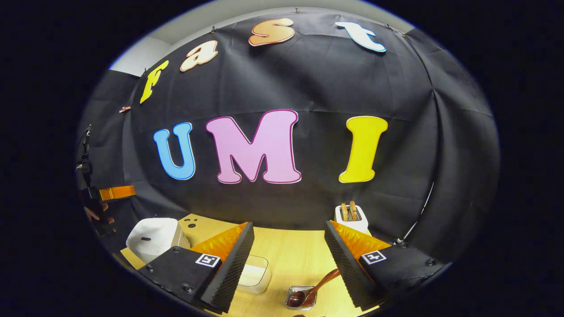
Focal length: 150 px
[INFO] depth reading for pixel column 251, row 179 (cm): 56.2
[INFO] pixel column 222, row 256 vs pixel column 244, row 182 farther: pixel column 244, row 182
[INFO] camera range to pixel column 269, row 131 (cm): 49.5
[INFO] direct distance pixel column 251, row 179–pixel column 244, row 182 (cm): 3.5
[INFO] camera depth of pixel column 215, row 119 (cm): 49.3
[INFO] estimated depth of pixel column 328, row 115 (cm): 46.6
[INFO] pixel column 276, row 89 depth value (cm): 46.4
